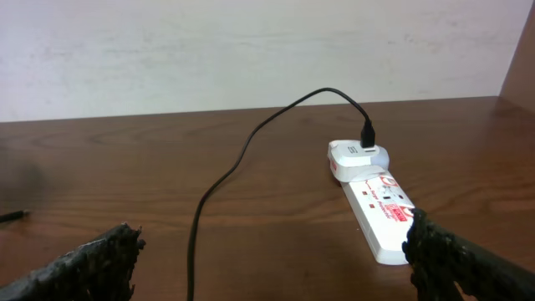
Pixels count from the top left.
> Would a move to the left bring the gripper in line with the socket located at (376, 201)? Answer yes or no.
No
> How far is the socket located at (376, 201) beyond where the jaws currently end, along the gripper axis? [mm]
Around 189 millimetres to go.
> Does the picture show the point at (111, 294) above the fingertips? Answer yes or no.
No.
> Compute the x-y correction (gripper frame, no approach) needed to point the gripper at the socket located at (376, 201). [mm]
Move the gripper 128 millimetres to the right and 114 millimetres down.
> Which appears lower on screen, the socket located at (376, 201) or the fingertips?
In the image, the fingertips appear lower than the socket located at (376, 201).
